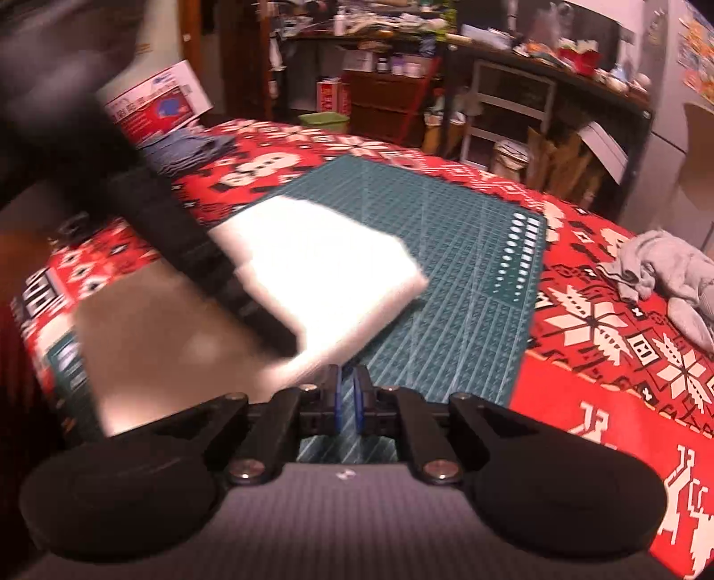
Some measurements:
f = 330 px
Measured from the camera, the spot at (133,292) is 7.1 inches away.
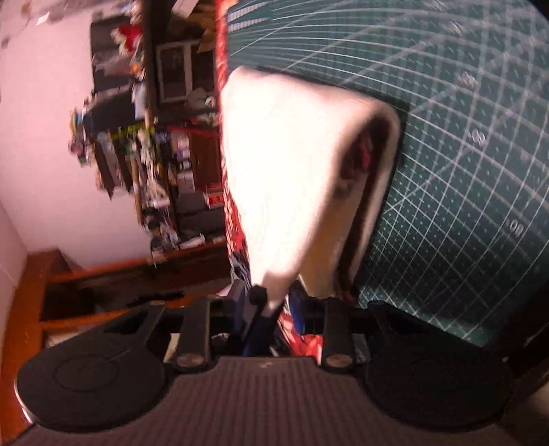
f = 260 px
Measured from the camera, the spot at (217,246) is 89.4 inches away.
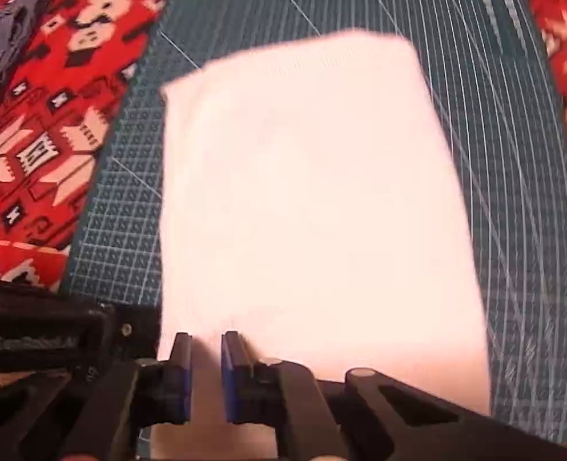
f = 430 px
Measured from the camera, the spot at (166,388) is 3.7 inches away.
